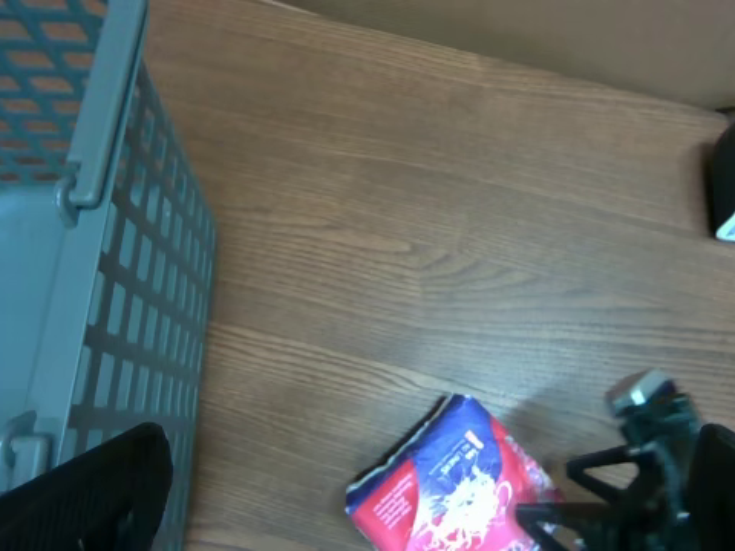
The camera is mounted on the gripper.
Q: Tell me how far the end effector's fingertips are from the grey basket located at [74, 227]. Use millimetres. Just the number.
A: 193
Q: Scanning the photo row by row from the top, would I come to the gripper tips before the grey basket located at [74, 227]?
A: no
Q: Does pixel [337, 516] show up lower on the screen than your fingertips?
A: yes
